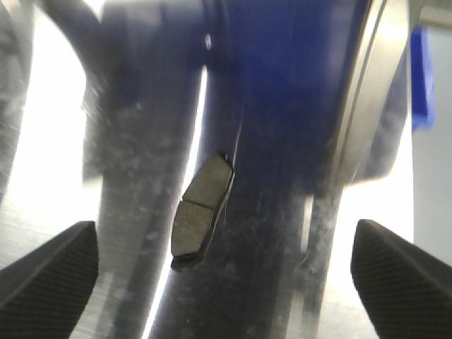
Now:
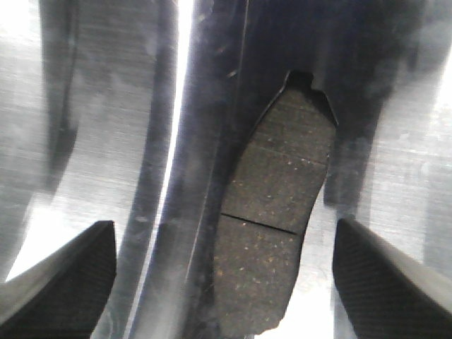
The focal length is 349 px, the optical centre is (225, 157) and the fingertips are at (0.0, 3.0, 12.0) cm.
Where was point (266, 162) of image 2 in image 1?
[203, 178]
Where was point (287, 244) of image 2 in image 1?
[208, 211]
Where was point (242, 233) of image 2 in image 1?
[189, 206]
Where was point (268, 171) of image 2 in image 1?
[204, 181]
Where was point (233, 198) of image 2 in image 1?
[187, 192]
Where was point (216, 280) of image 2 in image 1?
[174, 227]
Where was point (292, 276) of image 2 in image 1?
[208, 225]
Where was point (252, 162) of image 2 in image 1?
[198, 178]
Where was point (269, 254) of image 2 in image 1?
[199, 215]
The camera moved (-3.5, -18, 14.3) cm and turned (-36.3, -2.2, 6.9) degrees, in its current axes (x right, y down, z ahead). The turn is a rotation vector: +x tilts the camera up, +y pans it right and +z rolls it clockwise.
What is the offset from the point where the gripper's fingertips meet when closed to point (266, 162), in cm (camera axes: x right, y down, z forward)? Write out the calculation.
Same point in image 1: (203, 178)
Lens distortion: small
Without the rotation = (203, 178) rotated by (36.3, 2.2, -6.9) degrees = (202, -65)
Parallax in y = -65 - 162 = -227 px
Pixels from centre = -65 - 157 = -222 px
Depth = (focal length * move down - pixels from centre * move ahead) / parallax = (349 * (-18) - (-222) * 14.3) / (-227) = (-6282 - (-3174.6)) / (-227) = -3107.4 / (-227) = 13.7 cm
Right of the camera = (x - centre x) * depth / focal length = (266 - 225) * 13.7 / 349 = 1.6 cm
Down from the camera = (y - centre y) * depth / focal length = (162 - 157) * 13.7 / 349 = 0.2 cm
From the fingertips = (right, down, depth) - fingertips = (1.6, 0.2, 13.7) - (0.0, 3.0, 12.0) = (1.6, -2.8, 1.7) cm
Is that point where the fingertips would close? no
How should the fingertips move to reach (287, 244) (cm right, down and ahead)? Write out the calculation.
Same point in image 1: (208, 211)
Lens distortion: small
Without the rotation = (208, 211) rotated by (36.3, 2.2, -6.9) degrees = (213, -23)
Parallax in y = -23 - 244 = -267 px
Pixels from centre = -23 - 157 = -180 px
Depth = (focal length * move down - pixels from centre * move ahead) / parallax = (349 * (-18) - (-180) * 14.3) / (-267) = (-6282 - (-2574)) / (-267) = -3708 / (-267) = 13.9 cm
Right of the camera = (x - centre x) * depth / focal length = (287 - 225) * 13.9 / 349 = 2.5 cm
Down from the camera = (y - centre y) * depth / focal length = (244 - 157) * 13.9 / 349 = 3.5 cm
From the fingertips = (right, down, depth) - fingertips = (2.5, 3.5, 13.9) - (0.0, 3.0, 12.0) = (2.5, 0.5, 1.9) cm
Is that point where the fingertips would close? no
